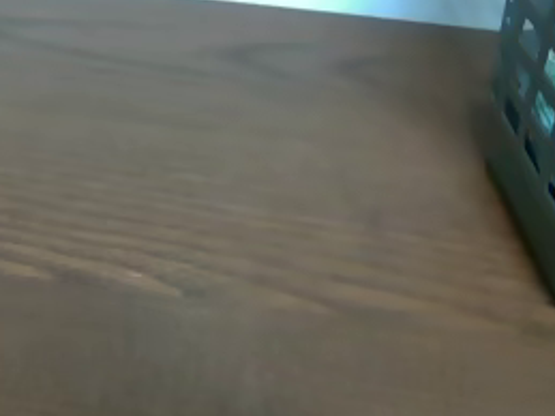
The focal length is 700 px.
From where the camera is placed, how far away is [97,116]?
43.5cm

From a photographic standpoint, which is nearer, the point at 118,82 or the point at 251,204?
the point at 251,204

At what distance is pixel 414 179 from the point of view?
42.4cm

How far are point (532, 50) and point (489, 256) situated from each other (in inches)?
4.34

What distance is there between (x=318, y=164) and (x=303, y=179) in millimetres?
19

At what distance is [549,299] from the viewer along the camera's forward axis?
357 millimetres

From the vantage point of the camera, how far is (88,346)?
0.965ft

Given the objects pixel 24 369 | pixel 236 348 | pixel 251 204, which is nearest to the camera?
pixel 24 369

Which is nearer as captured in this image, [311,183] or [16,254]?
[16,254]

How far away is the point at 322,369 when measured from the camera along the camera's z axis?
0.303m

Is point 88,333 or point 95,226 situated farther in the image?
point 95,226

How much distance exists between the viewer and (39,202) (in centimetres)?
36.2

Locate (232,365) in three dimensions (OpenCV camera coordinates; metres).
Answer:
(-0.020, 0.067, 0.298)

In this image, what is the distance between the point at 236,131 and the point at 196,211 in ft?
0.278

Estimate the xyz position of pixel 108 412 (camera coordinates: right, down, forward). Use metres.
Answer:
(-0.067, 0.081, 0.271)

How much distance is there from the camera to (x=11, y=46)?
0.492 metres

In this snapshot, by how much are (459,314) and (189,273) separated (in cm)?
13.0

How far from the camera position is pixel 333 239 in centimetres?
37.2

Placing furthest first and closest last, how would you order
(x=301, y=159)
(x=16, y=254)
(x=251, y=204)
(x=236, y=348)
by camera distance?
(x=301, y=159) → (x=251, y=204) → (x=16, y=254) → (x=236, y=348)

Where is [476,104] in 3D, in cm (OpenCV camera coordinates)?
(13.9, -7.4, 50.6)

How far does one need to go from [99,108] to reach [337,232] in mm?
179

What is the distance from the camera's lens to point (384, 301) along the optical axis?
341 mm

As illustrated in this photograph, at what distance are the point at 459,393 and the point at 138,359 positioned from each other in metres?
0.137
